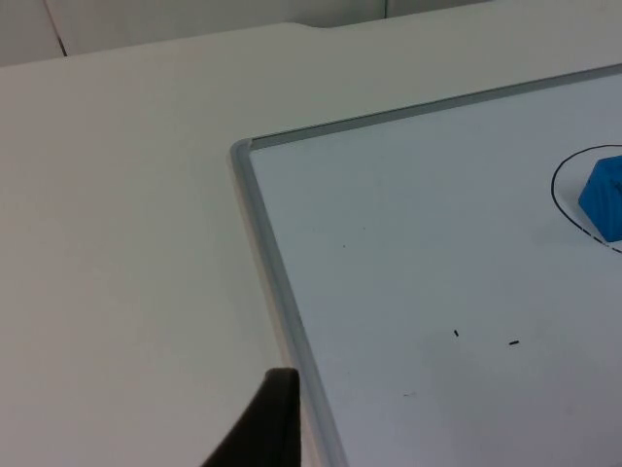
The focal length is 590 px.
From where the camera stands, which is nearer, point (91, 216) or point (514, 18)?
point (91, 216)

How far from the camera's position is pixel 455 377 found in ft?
1.357

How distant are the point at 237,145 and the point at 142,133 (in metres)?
0.099

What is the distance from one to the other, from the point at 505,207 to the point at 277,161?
0.212m

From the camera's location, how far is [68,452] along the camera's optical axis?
38.3 centimetres

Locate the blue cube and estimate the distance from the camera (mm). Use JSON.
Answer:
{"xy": [604, 197], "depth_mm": 487}

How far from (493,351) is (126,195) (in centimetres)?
33.9

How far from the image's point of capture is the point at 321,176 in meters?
0.552

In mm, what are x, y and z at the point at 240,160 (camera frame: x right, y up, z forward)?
(-71, 80, 568)

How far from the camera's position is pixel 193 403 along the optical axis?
0.404m

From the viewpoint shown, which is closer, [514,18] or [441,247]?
[441,247]

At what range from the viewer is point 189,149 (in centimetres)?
58.1

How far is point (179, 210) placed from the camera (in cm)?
52.6

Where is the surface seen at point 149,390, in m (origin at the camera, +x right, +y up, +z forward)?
(-0.114, -0.100, 0.411)

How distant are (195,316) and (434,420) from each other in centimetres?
18.8

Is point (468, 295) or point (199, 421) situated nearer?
point (199, 421)

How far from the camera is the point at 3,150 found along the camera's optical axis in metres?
0.582

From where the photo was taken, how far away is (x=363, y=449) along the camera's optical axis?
381 millimetres
